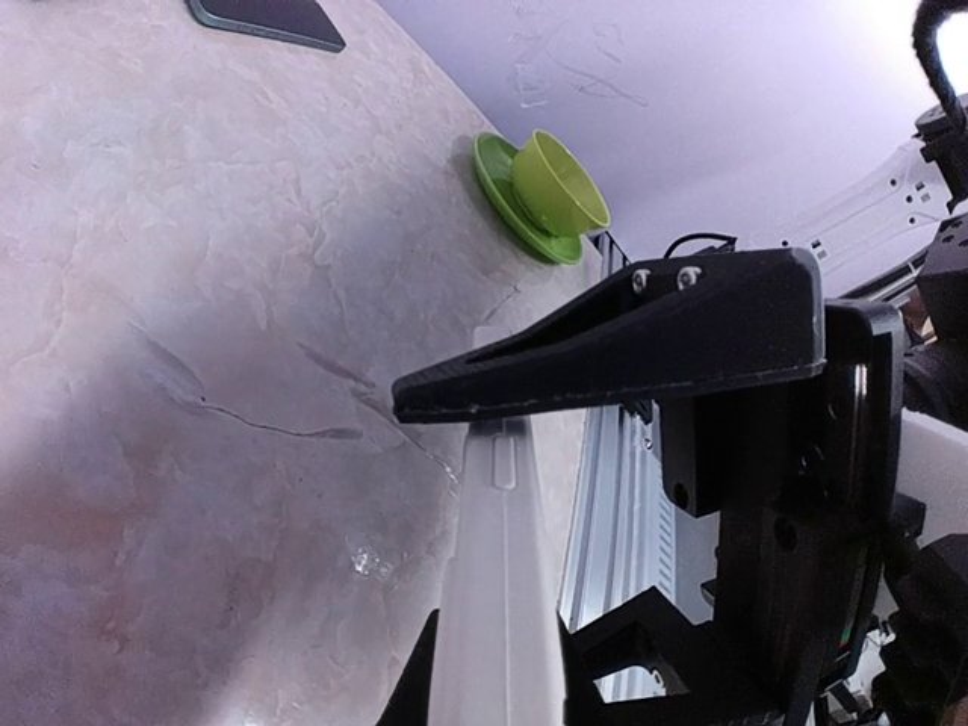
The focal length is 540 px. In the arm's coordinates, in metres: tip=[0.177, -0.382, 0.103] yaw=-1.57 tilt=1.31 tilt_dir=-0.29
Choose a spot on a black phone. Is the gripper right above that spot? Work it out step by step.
Black phone: pixel (294, 21)
Spot straight below the gripper: (273, 664)
Offset right in the picture ≈ -0.120 m (as if seen from straight overhead; perspective puts the point's pixel right of the landing spot)
Offset up in the picture ≈ 0.383 m
Picture right, in the arm's axes = (cos(yaw), sin(yaw)) = (cos(-1.57), sin(-1.57)) = (0.001, -1.000)
Picture up, in the arm's axes = (-sin(yaw), cos(yaw)) = (1.000, 0.001)
Move = offset right × picture right + offset up × picture up = -0.120 × (0.001, -1.000) + 0.383 × (1.000, 0.001) = (0.383, 0.120) m
Goal = tip + move = (0.177, -0.382) + (0.383, 0.120) = (0.560, -0.262) m
Distance to move = √(0.383² + 0.120²) = 0.401 m
Lined up (within 0.02 m)? 0.401 ≥ 0.02, so no
